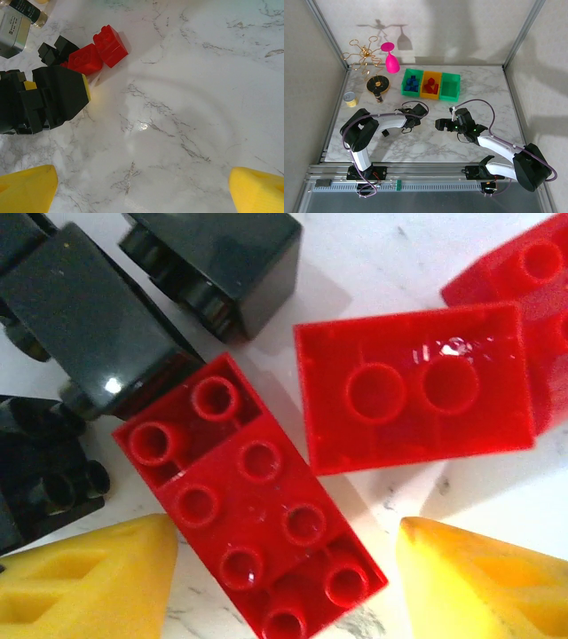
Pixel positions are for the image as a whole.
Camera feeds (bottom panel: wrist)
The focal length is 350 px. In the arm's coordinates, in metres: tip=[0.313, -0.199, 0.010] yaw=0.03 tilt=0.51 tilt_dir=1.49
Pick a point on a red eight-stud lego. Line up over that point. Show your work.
Red eight-stud lego: at (253, 505)
Spot straight below the gripper: (286, 533)
Gap right in the picture ≈ -0.008 m
Gap up in the picture ≈ 0.013 m
Picture right, in the arm's axes = (cos(yaw), sin(yaw)) = (cos(0.03), sin(0.03)) = (1.000, 0.030)
Picture up, in the arm's axes = (-sin(yaw), cos(yaw)) = (-0.030, 1.000)
Move = gap right × picture right + gap up × picture up = -0.008 × (1.000, 0.030) + 0.013 × (-0.030, 1.000) = (-0.008, 0.013) m
Goal = tip + move = (0.313, -0.199) + (-0.008, 0.013) = (0.305, -0.186) m
Length of the move = √((-0.008)² + 0.013²) = 0.015 m
Lined up already (within 0.02 m)? 0.015 < 0.02, so yes
